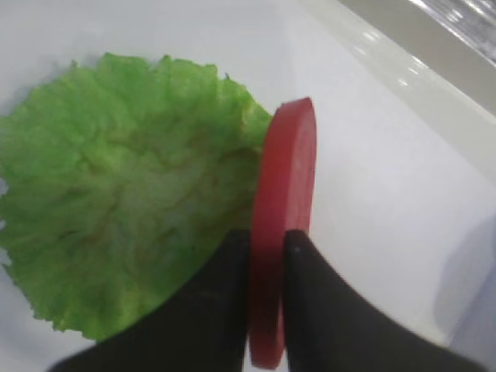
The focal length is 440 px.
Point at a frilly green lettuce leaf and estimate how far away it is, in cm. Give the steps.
Pixel: (126, 159)
Endpoints: (7, 269), (236, 83)
Size in the image = √((236 − 7)² + (269 − 83)²) = 295 px
Actual size ≈ 11.1 cm
Depth = focal length × actual size / size in the image = 440 × 11.1 / 295 = 16.6 cm
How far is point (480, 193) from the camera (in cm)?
22.8
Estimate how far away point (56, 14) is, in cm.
17.5
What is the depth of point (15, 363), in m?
0.185
